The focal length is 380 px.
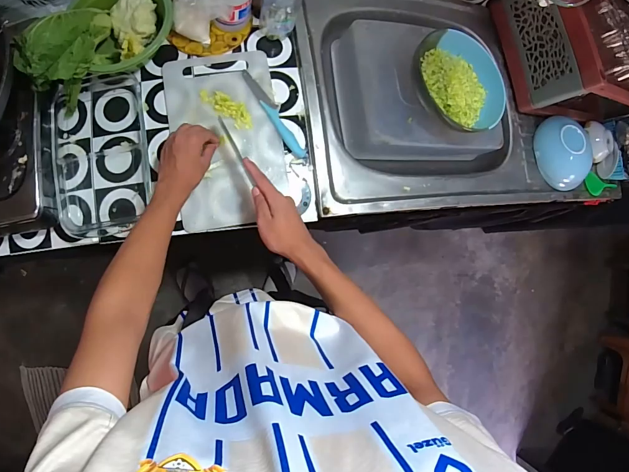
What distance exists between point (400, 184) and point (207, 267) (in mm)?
931

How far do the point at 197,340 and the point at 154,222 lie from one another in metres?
0.167

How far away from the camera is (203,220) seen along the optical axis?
0.655m

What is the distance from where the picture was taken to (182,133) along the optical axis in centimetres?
57.9

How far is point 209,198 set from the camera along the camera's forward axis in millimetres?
659

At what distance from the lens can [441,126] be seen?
713 millimetres

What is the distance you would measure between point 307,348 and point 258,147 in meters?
0.388

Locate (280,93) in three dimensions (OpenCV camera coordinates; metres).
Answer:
(-0.057, -0.271, 0.691)

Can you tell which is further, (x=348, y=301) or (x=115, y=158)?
(x=115, y=158)

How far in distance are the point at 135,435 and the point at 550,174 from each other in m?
1.029

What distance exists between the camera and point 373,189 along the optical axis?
29.03 inches

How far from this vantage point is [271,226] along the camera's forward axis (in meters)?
0.565

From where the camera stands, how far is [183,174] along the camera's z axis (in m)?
0.559

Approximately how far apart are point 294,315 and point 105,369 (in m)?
0.257

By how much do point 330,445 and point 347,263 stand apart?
1.389 metres

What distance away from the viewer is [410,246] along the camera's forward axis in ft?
5.415

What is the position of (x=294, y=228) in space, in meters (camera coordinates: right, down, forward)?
(-0.029, -0.010, 0.569)

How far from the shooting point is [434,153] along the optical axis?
2.448ft

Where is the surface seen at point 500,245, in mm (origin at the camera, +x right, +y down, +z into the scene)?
(942, 35, 1769)
